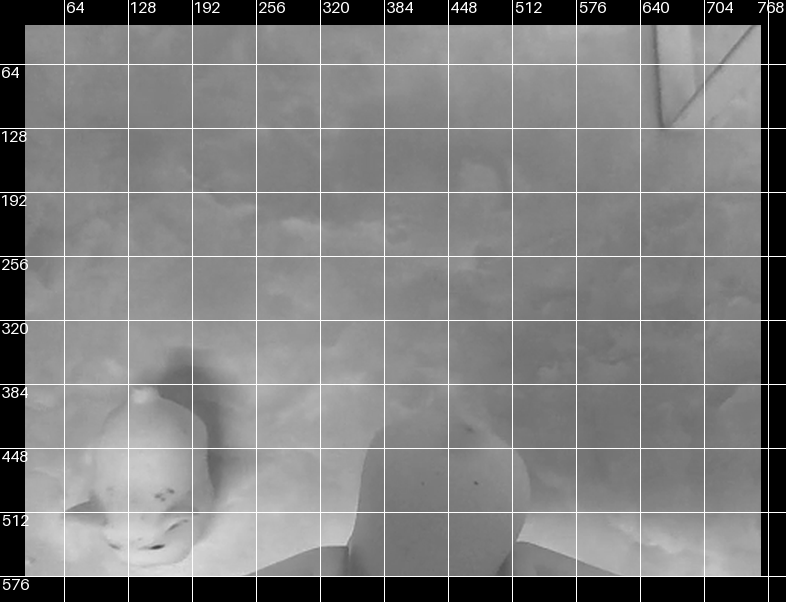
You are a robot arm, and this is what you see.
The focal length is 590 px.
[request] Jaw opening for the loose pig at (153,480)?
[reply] Roughly 3.5 centimetres
